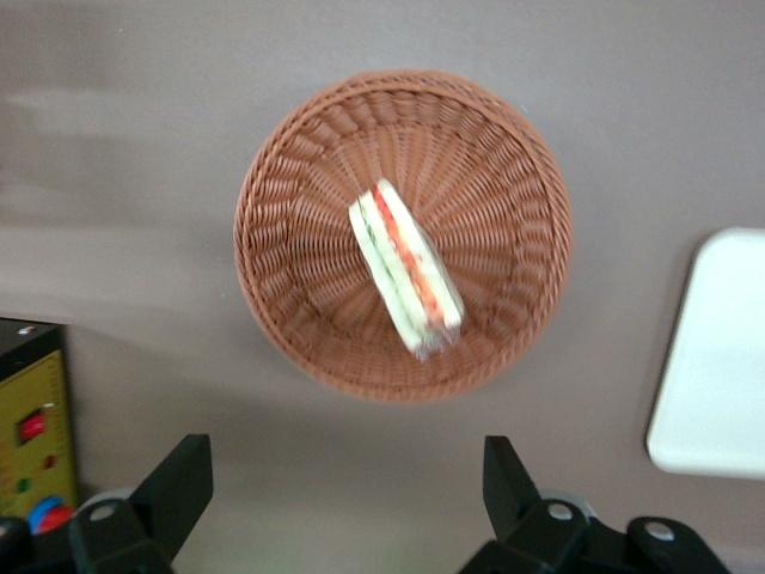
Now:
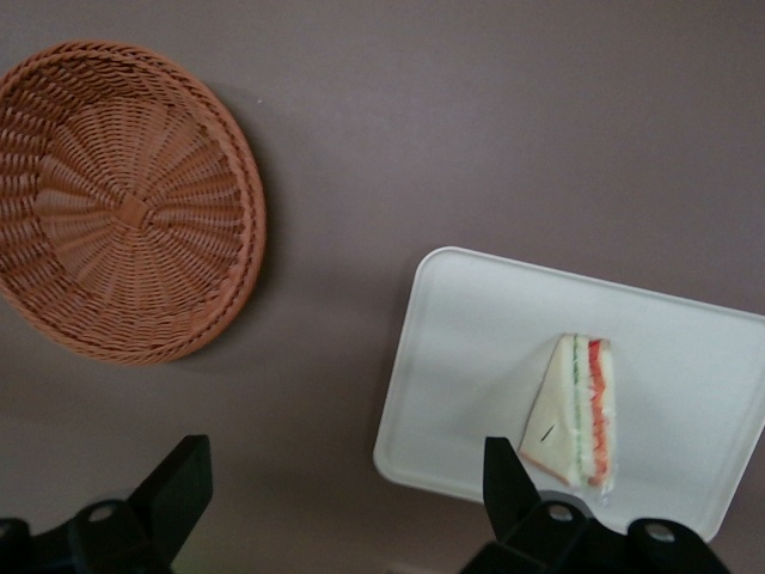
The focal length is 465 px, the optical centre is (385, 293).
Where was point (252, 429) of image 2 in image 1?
[519, 440]
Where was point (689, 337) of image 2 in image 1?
out of view
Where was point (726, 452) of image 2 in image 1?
out of view
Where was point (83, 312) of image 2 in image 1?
[352, 355]
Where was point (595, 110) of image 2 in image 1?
out of view
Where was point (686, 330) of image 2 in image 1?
out of view
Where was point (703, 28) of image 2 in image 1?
out of view
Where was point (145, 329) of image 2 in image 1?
[422, 362]
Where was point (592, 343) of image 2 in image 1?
out of view
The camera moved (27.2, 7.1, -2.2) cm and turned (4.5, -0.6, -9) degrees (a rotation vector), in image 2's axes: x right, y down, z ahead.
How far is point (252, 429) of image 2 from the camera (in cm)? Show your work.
In image 1: (519, 440)
Lens distortion: small
Corrected for the turn = (519, 440) rotated by (-4.5, 0.6, 9) degrees = (500, 502)
Shift in x = 500 - 252 = 248 px
Pixels from centre = 500 - 385 = 115 px
Depth = (focal length * move right - pixels from centre * move ahead) / shift = (465 * 27.2 - 115 * (-2.2)) / 248 = (12648 - (-253)) / 248 = 12901 / 248 = 52.0 cm
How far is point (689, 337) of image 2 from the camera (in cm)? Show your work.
In image 1: out of view, so can't triangulate
Depth ~ 46.0 cm
